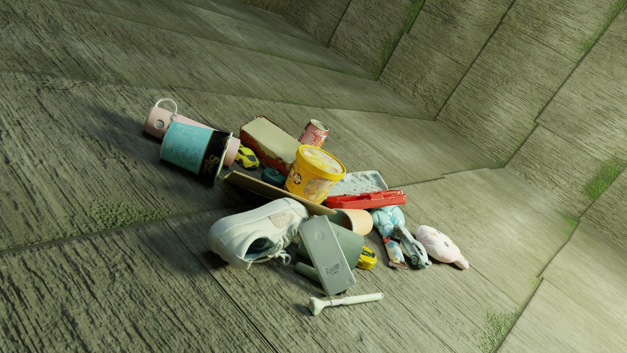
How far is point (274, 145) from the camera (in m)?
1.05
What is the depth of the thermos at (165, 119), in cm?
96.9
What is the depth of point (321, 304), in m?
0.77
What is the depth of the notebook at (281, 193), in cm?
89.9
